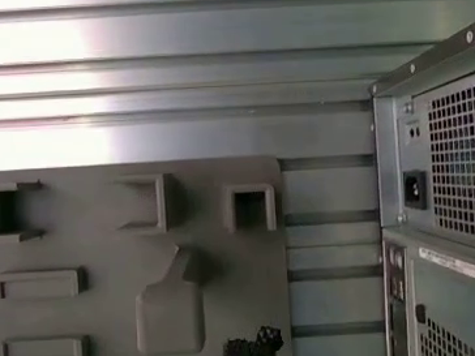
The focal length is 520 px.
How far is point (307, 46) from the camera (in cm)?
37.1
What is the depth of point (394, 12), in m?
0.37
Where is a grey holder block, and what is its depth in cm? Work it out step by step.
Pixel: (249, 205)
Endpoints: (224, 209), (276, 206)
Span in the image = √((276 - 224)² + (209 - 206)²) = 52 px
Actual span ≈ 3.3 cm
Depth = focal length · actual span / span in the image = 520 · 3.3 / 52 = 33.0 cm
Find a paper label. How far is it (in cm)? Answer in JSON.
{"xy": [456, 264], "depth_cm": 24.5}
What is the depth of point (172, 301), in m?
0.22
